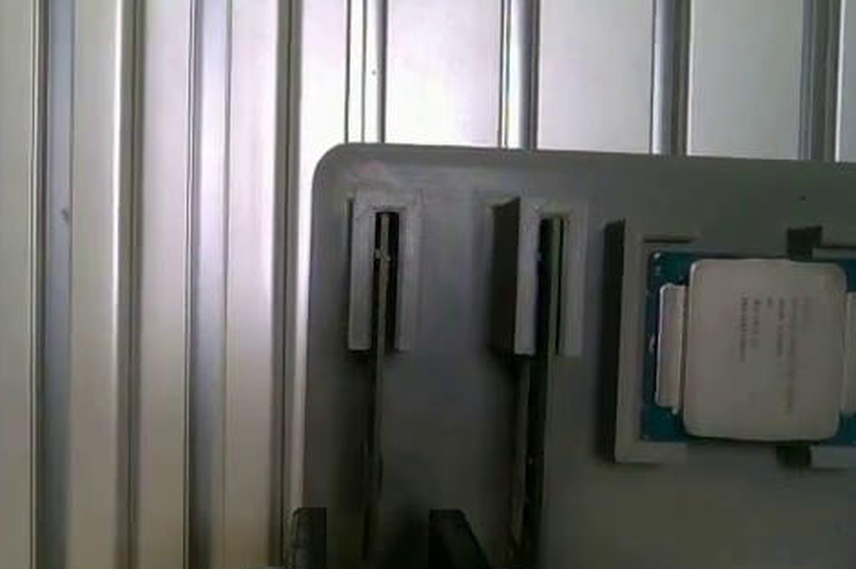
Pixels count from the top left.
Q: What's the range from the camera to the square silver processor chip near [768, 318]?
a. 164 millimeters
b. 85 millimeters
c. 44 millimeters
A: a
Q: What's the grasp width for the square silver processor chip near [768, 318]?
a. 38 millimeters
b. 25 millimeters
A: a
